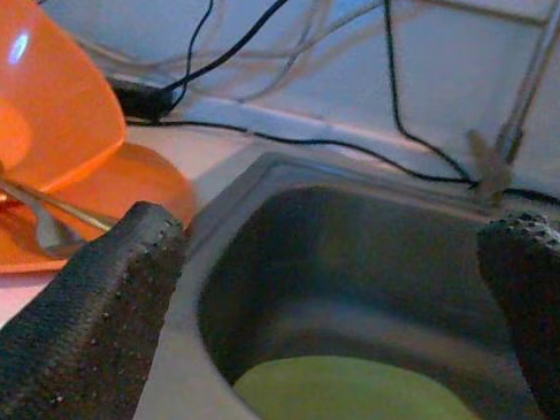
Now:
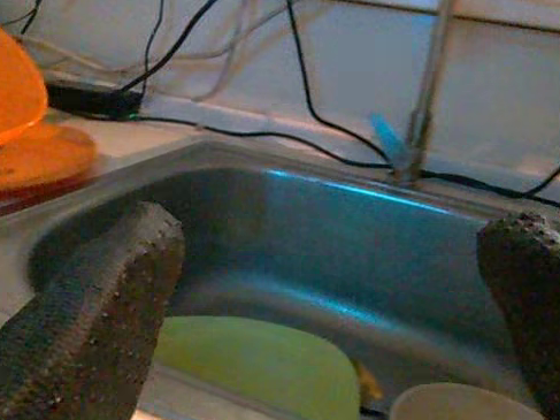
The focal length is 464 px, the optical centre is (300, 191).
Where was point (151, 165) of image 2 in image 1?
[237, 190]
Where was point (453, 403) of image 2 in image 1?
out of view
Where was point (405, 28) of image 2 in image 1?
[504, 35]
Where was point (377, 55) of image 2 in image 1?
[469, 64]
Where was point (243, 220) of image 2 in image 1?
[325, 245]
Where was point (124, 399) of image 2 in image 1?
on the gripper
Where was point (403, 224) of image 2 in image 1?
hidden
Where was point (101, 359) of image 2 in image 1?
on the gripper
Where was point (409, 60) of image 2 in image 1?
[505, 71]
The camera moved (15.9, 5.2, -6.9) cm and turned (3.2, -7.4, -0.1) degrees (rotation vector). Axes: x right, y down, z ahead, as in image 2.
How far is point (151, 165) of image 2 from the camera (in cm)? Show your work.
Match in image 1: (237, 190)
Lens distortion: small
Corrected for the turn = (237, 190) rotated by (-3.2, 7.4, 0.1) degrees = (297, 216)
Parallax in x = 297 - 151 = 146 px
Pixels from centre = 297 - 300 = -3 px
Depth = (focal length × move right - pixels from centre × move ahead) / parallax = (464 × 15.9 - (-3) × (-6.9)) / 146 = (7377.6 - 20.7) / 146 = 7356.9 / 146 = 50.4 cm
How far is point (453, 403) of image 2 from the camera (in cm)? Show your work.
Match in image 1: out of view, so can't triangulate
Depth ≈ 42.6 cm
